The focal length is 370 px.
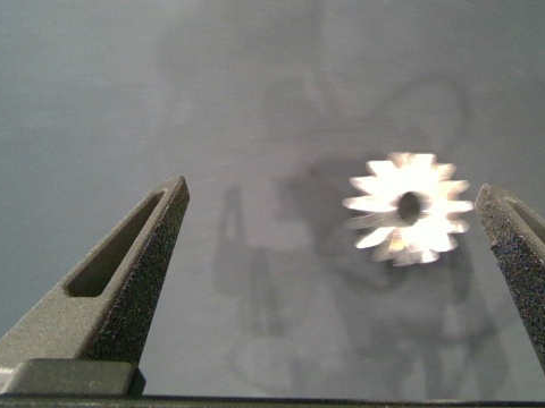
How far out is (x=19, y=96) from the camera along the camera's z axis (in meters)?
0.210

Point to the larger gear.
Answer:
(409, 206)

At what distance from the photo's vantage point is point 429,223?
0.174 m

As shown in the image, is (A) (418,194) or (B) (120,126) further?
(B) (120,126)

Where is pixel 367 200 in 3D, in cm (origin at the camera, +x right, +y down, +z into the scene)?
(4.8, -0.2, 18.1)

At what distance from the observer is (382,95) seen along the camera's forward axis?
18.2 centimetres

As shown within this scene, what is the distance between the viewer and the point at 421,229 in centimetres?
17.5

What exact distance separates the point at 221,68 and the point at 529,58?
0.154 m

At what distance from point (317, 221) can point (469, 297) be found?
90 millimetres

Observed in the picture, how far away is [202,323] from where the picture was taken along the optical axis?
0.686 ft

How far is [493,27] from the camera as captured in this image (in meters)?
0.171

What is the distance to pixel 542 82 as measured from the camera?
0.170m

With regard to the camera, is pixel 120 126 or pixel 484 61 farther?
pixel 120 126

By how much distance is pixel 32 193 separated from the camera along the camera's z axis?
215 millimetres

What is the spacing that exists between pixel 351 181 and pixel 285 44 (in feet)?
0.254

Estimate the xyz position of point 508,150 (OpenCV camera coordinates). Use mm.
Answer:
(118, -27, 175)

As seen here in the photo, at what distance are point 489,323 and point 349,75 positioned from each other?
0.150 m
